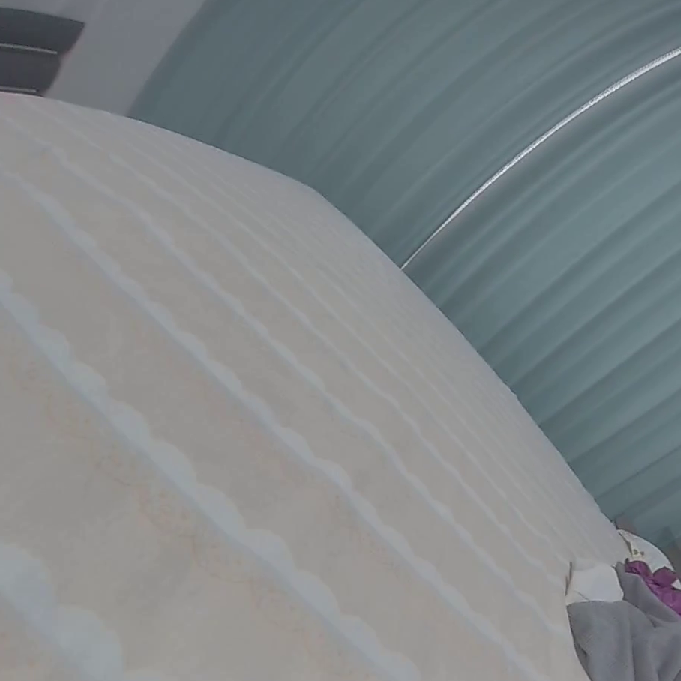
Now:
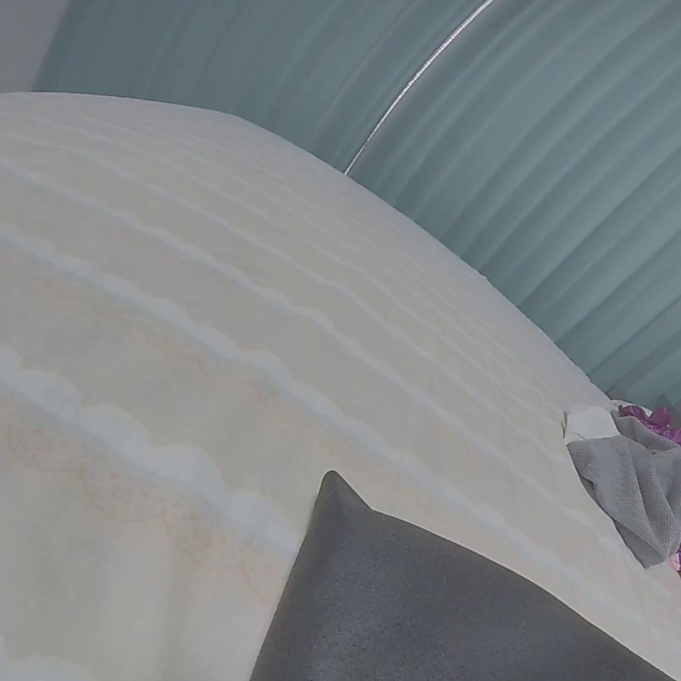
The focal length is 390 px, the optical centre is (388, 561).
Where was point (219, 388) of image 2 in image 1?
[208, 586]
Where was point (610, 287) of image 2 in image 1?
[633, 418]
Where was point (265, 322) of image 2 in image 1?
[278, 483]
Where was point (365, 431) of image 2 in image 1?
[359, 634]
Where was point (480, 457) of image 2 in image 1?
[476, 646]
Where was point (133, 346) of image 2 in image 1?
[122, 518]
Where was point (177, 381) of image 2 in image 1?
[162, 574]
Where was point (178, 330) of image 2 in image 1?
[177, 495]
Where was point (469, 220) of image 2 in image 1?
[511, 333]
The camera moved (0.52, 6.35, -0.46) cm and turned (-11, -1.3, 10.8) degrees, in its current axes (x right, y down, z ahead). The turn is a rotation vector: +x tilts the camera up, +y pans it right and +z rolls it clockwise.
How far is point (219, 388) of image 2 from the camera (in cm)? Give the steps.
In image 1: (208, 586)
Lens distortion: too large to triangulate
Depth by eye ≈ 14.0 cm
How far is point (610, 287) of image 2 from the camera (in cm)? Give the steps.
In image 1: (633, 418)
Lens distortion: too large to triangulate
Depth by eye ≈ 113.0 cm
